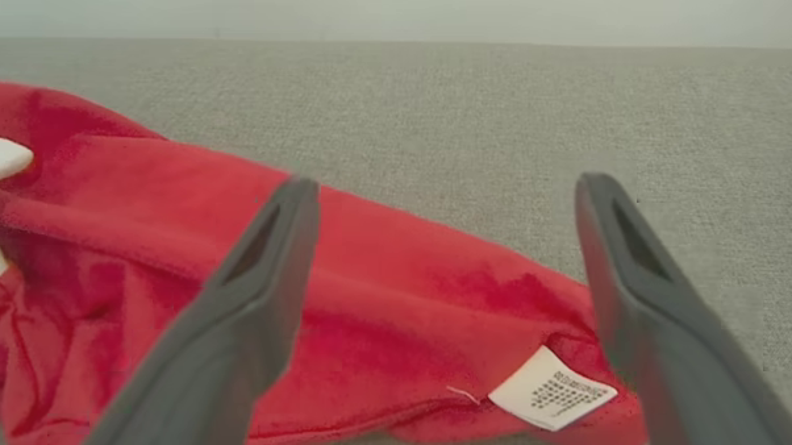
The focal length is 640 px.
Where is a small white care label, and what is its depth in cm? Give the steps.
Pixel: (547, 394)
Edges: (534, 425), (569, 367)
Apparent size = √((569 - 534)² + (425 - 367)²) = 68 px
True size ≈ 2.1 cm
Depth = focal length · true size / apparent size = 640 · 2.1 / 68 = 19.8 cm
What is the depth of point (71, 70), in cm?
39.5
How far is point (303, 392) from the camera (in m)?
0.203
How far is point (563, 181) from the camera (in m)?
0.311
